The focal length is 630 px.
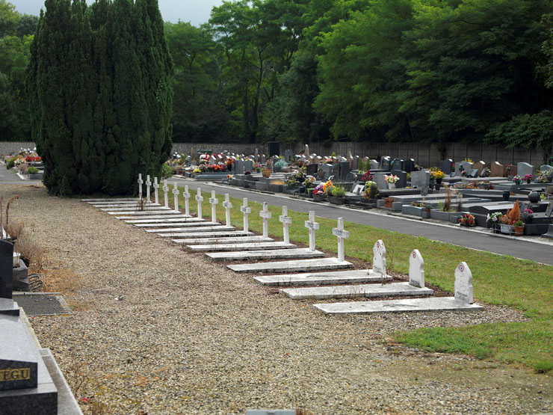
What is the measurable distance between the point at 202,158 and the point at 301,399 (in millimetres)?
36687

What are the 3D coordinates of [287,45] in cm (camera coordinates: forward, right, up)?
(7050, 122, 1822)

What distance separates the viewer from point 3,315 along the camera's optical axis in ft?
16.8

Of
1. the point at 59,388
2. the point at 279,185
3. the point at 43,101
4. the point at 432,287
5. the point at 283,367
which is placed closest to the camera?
the point at 59,388

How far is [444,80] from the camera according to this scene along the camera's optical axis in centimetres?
4225

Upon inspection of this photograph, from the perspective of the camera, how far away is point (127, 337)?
6.82 m

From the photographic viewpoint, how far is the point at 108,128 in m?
24.2

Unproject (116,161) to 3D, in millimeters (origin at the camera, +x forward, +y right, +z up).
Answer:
(24359, -6224, 1770)

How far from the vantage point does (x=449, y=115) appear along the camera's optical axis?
40938mm

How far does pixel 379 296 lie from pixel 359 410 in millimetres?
4207

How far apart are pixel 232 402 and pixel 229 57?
237 ft

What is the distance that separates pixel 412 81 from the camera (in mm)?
43000

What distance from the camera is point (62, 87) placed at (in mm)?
23609

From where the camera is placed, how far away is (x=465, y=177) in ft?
101

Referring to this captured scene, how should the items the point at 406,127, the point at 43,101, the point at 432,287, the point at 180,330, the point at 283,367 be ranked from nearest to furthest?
the point at 283,367
the point at 180,330
the point at 432,287
the point at 43,101
the point at 406,127

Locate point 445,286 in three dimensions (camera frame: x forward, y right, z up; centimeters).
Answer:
(968, 261, -122)

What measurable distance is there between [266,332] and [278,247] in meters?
5.97

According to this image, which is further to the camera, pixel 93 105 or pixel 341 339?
pixel 93 105

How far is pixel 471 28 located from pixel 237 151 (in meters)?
35.9

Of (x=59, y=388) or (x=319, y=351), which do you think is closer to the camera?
(x=59, y=388)

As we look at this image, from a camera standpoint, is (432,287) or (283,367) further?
(432,287)

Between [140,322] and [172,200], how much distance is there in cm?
1641

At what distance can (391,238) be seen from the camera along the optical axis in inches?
590
